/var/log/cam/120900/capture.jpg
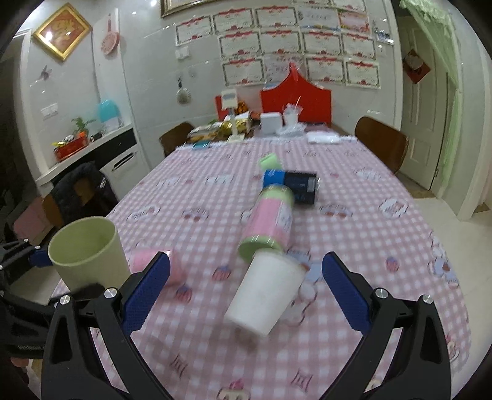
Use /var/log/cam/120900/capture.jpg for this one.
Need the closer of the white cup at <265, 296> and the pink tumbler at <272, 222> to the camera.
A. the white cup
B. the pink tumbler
A.
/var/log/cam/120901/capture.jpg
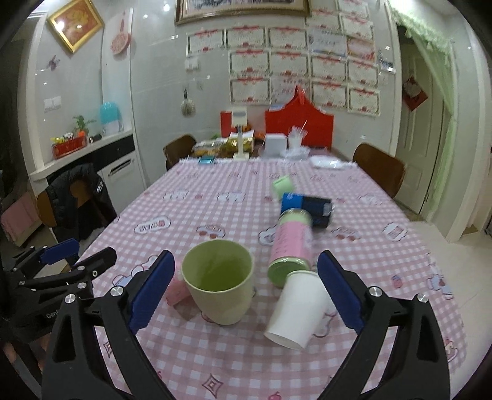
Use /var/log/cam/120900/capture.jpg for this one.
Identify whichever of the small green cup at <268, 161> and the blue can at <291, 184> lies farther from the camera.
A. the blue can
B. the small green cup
B.
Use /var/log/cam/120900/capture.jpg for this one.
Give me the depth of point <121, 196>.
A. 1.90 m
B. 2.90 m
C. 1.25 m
C.
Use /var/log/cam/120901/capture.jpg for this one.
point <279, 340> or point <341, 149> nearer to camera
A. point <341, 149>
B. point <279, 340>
B.
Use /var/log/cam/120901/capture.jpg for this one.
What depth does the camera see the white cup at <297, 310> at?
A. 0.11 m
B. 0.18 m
B.
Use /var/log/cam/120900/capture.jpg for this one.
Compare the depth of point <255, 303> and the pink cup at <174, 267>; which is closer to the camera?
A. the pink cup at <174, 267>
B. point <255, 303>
B.
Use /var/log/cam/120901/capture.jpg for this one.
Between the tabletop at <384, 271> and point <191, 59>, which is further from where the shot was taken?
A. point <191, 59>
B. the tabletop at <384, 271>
A.
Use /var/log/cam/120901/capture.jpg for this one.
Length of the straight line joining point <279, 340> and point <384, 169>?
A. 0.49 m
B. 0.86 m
B.
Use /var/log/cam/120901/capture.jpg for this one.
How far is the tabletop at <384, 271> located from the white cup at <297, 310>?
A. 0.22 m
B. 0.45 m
A.
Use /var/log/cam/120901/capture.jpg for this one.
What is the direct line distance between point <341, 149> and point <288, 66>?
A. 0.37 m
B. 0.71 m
B.
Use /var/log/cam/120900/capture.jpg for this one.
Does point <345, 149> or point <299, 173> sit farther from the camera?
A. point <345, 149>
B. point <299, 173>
A.
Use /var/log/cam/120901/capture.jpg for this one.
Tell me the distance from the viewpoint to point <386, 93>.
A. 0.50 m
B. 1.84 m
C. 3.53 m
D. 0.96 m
D.
